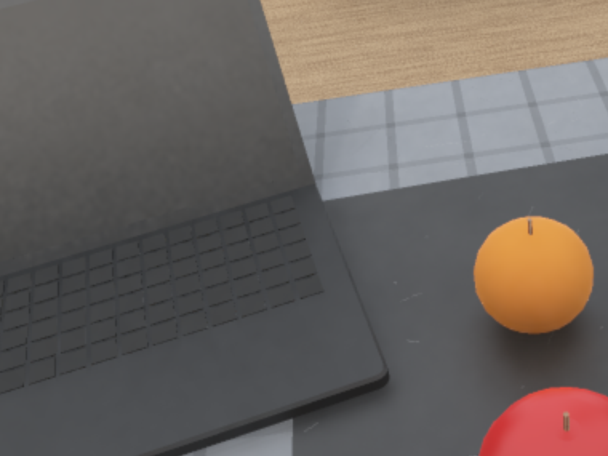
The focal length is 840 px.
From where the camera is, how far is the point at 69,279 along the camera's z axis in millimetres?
608

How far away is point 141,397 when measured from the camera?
506mm

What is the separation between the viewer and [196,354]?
524 mm

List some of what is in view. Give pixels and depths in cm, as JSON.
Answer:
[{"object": "laptop", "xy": [82, 240], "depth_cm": 63.0}]

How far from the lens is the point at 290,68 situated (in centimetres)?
225.1

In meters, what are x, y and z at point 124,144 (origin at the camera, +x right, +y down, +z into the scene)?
(-0.128, -0.060, 0.627)

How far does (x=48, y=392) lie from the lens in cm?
52.7

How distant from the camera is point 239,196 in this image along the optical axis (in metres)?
0.63

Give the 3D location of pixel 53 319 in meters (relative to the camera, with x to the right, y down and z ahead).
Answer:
(-0.163, 0.060, 0.578)

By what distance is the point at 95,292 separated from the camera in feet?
1.94

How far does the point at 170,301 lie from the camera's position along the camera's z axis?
566 mm
